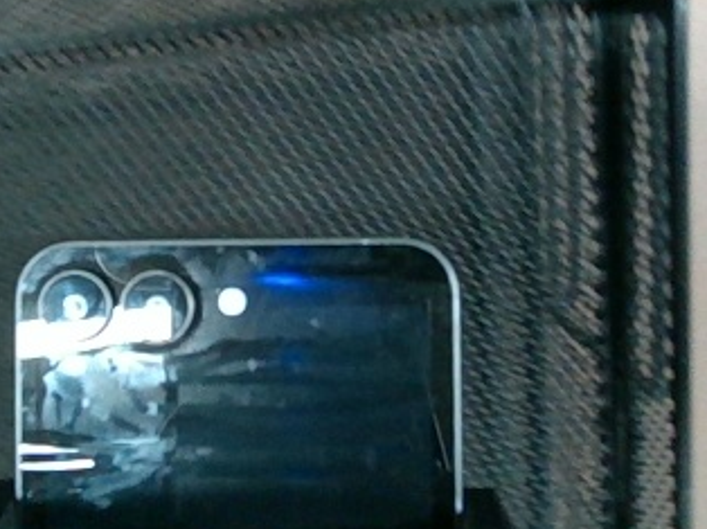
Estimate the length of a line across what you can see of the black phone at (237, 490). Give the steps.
Physical span ≈ 7.3 cm
Edges: (19, 493), (460, 487)
Apparent span = √((460 − 19)² + (493 − 487)²) = 441 px
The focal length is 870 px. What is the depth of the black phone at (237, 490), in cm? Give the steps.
Depth = focal length × physical span / apparent span = 870 × 7.3 / 441 = 14.4 cm
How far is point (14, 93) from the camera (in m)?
0.292
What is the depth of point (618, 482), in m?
0.199
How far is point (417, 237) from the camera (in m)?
0.304
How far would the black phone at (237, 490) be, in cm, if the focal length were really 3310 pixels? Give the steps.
Depth = focal length × physical span / apparent span = 3310 × 7.3 / 441 = 54.8 cm
